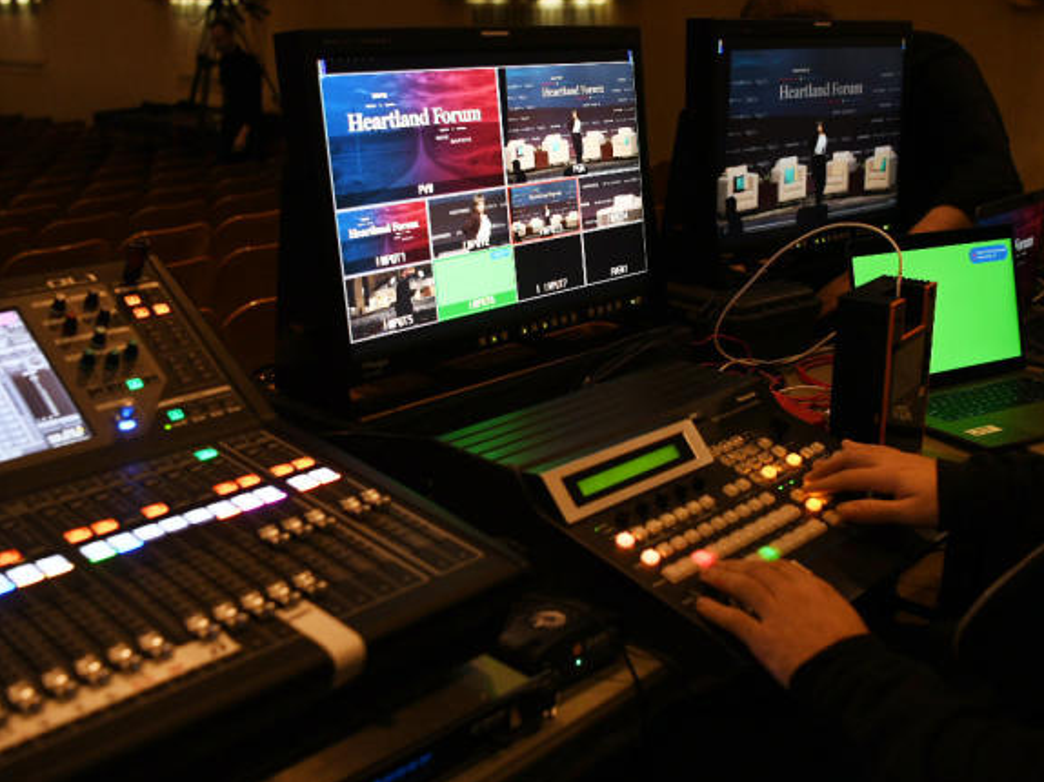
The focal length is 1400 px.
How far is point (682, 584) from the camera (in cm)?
121.1
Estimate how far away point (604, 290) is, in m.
1.630
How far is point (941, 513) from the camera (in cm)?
136.7
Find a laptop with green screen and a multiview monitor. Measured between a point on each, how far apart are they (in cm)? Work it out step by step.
Laptop with green screen: pixel (988, 346), depth ≈ 193.4 cm
Multiview monitor: pixel (457, 190), depth ≈ 143.9 cm
Gap in the image plane ≈ 69.0 cm
Depth gap = 193.4 - 143.9 = 49.5 cm
Distance = √(gap in the image plane² + depth gap²) = √(69.0² + 49.5²) = 84.9 cm
